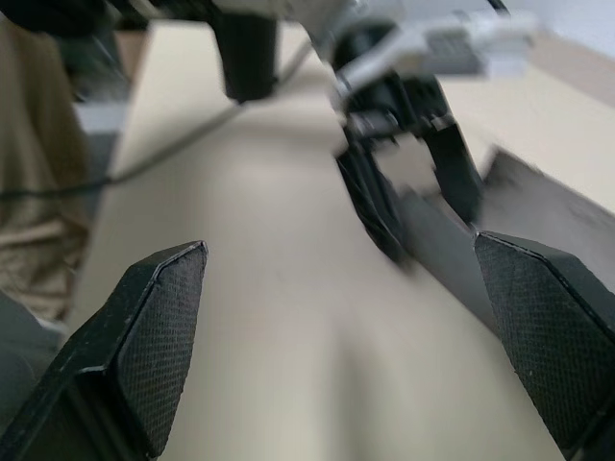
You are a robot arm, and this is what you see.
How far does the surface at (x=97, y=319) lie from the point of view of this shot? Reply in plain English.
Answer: From the viewpoint of this photo, the surface at (x=97, y=319) is 0.062 meters away.
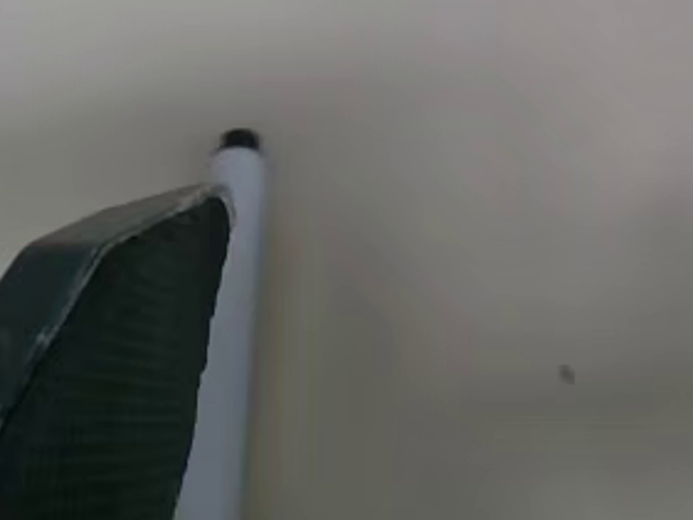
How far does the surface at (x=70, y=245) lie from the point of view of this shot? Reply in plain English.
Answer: From the viewpoint of this photo, the surface at (x=70, y=245) is 0.078 meters away.
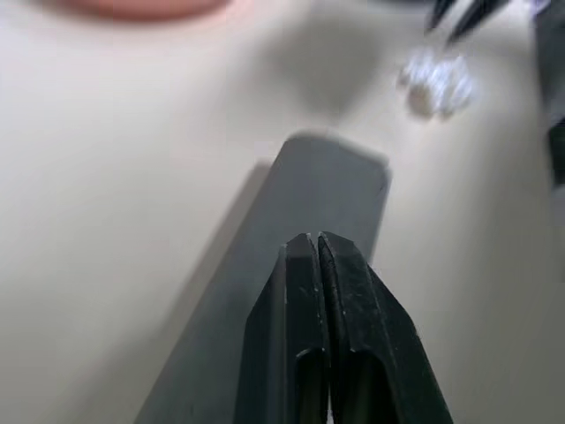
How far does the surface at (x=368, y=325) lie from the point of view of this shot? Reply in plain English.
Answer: From the viewpoint of this photo, the surface at (x=368, y=325) is 0.060 meters away.
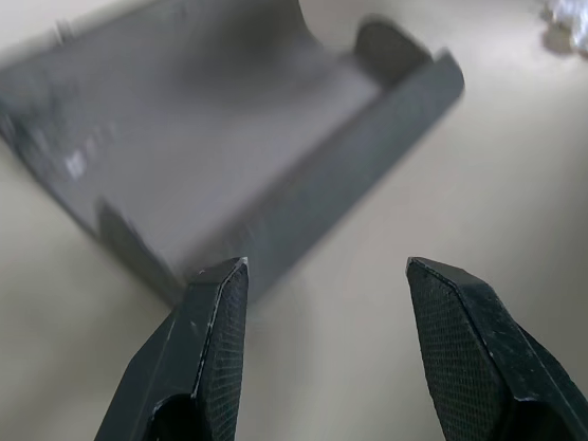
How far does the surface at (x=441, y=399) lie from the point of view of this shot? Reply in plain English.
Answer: From the viewpoint of this photo, the surface at (x=441, y=399) is 0.080 meters away.
